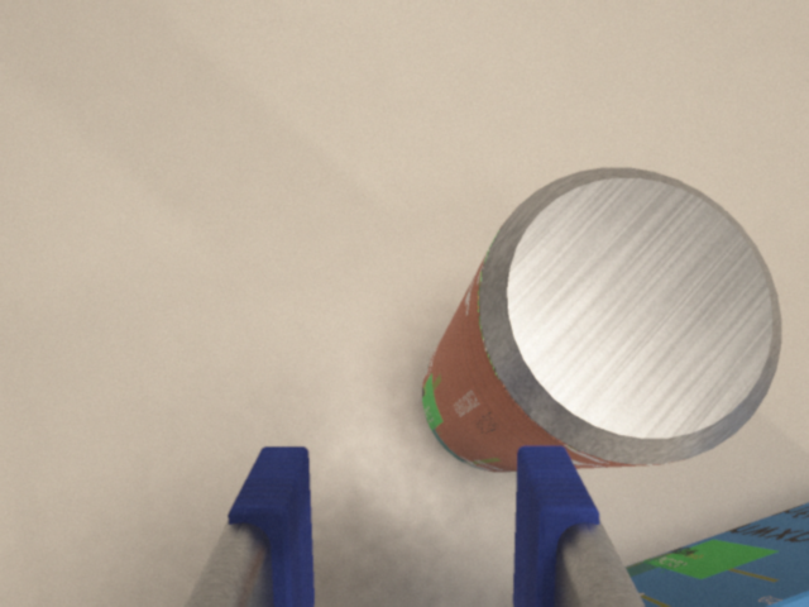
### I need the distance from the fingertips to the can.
45mm.

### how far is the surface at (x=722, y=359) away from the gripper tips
58mm.

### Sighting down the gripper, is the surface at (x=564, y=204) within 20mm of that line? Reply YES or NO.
NO.

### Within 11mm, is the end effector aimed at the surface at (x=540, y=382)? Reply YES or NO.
NO.

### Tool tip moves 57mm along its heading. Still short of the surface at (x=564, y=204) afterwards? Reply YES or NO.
NO.

